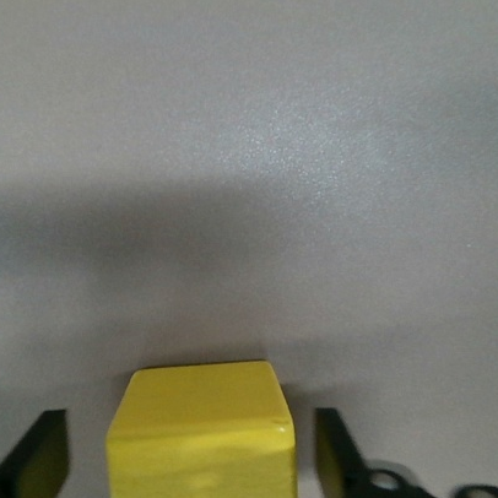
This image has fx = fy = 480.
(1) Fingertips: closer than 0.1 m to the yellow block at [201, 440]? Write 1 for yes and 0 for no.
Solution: 1
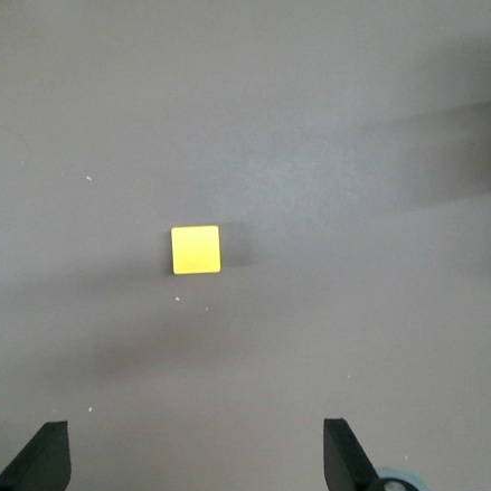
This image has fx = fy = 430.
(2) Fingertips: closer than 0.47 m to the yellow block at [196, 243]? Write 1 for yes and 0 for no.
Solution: 1
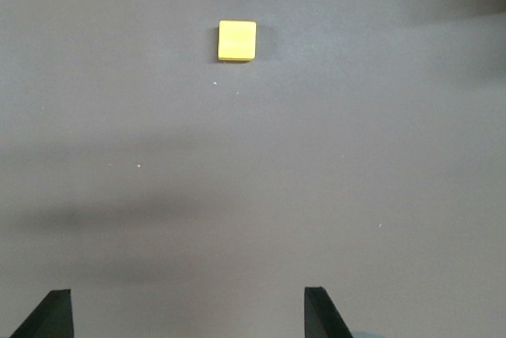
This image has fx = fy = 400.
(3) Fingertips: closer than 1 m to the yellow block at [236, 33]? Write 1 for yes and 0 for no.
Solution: 1
